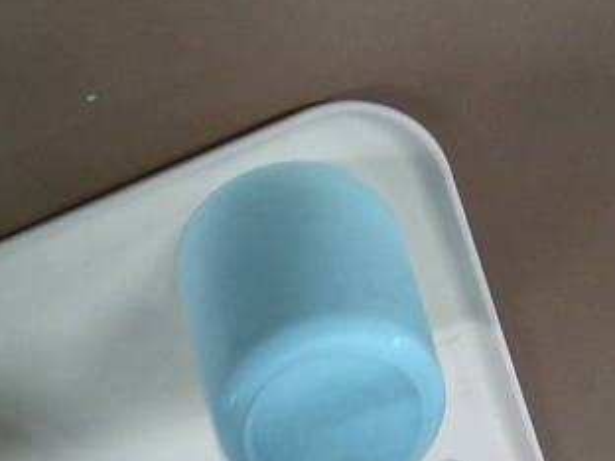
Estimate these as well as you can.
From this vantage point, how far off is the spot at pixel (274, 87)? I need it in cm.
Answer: about 23.2 centimetres
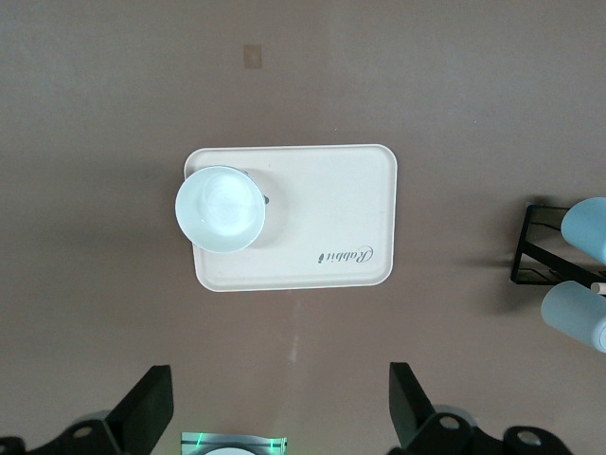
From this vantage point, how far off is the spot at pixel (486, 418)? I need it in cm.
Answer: about 68.7 centimetres
